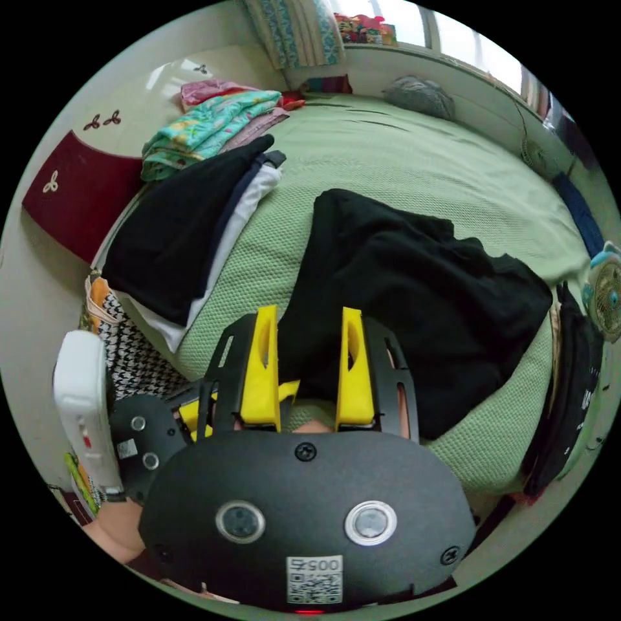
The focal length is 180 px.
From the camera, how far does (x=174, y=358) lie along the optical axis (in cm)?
25.1

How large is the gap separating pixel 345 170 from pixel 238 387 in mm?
378

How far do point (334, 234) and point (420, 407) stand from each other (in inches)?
8.81

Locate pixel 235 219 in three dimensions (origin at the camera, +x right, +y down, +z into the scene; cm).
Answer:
(-11.7, -14.3, 23.9)

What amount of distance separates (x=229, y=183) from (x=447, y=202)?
0.36 metres

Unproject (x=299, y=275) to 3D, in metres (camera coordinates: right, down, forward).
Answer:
(-0.015, -0.045, 0.208)

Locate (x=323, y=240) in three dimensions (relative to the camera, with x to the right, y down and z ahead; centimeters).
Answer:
(1.4, -8.9, 21.0)

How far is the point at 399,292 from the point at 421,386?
0.11 meters

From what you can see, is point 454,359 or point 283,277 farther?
point 283,277

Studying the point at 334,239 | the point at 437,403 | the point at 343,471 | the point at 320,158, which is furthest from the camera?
the point at 320,158

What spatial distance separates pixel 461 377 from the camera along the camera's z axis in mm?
156

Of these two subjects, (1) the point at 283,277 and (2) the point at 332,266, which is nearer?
(2) the point at 332,266

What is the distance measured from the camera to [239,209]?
238 millimetres

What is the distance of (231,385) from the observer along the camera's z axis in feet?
0.23

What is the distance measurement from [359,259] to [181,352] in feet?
0.96

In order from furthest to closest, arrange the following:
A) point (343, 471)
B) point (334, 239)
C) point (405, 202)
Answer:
1. point (405, 202)
2. point (334, 239)
3. point (343, 471)

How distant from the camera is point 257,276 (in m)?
0.24

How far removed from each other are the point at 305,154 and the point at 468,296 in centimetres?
42.4

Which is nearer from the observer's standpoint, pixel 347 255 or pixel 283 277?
pixel 347 255

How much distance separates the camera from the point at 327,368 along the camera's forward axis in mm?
185

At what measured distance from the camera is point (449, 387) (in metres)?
0.16

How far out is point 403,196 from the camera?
241 mm

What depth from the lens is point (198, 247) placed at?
0.716 ft
